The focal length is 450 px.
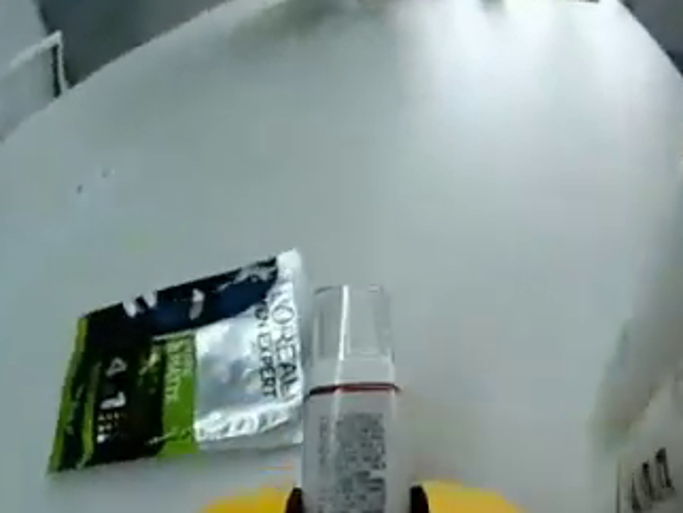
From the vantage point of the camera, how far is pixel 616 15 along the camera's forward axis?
2.117 ft

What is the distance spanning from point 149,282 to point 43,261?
0.143 meters

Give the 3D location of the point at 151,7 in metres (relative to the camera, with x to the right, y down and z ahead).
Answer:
(-1.093, -1.485, 2.173)

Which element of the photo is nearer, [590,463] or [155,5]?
[590,463]

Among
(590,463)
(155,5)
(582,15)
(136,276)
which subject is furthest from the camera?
(155,5)

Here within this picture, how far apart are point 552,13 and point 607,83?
1.165ft

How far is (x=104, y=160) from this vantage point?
0.455 metres

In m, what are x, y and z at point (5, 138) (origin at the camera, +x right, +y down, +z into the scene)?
(-0.698, -0.265, 0.724)

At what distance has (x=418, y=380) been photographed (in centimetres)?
19.6

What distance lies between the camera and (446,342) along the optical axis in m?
0.208

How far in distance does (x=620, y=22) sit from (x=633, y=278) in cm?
68.2

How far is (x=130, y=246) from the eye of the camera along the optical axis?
314 millimetres

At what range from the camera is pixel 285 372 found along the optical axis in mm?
210

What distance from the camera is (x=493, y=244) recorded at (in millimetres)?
250

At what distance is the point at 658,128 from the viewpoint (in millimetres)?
328

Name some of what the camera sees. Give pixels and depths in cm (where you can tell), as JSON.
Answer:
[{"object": "slim clear glass bottle", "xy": [357, 484]}, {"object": "white round counter", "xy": [463, 136], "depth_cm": 34.6}]

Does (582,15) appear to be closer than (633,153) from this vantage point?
No

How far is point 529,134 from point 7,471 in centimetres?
44.0
